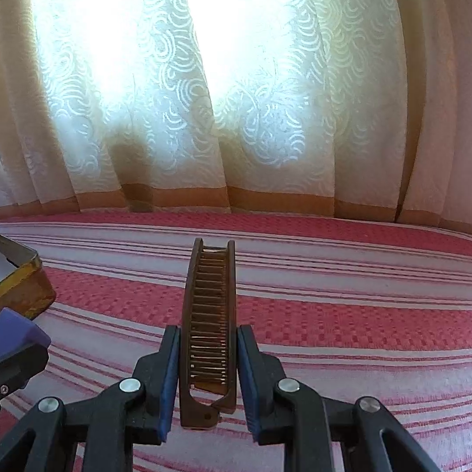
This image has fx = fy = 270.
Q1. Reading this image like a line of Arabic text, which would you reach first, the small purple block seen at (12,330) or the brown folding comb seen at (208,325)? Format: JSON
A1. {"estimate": "the brown folding comb"}

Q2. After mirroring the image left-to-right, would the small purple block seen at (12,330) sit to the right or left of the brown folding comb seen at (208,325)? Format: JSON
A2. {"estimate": "right"}

